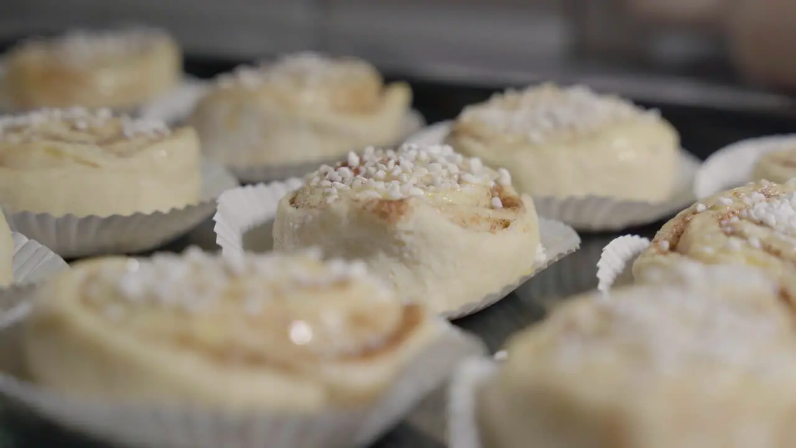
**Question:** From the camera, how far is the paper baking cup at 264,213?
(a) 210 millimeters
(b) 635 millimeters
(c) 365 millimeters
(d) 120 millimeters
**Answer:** (c) 365 millimeters

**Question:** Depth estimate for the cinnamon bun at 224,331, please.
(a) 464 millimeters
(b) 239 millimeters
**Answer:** (b) 239 millimeters

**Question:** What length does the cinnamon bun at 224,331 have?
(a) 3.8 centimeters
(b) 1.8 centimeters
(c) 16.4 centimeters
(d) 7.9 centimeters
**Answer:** (d) 7.9 centimeters

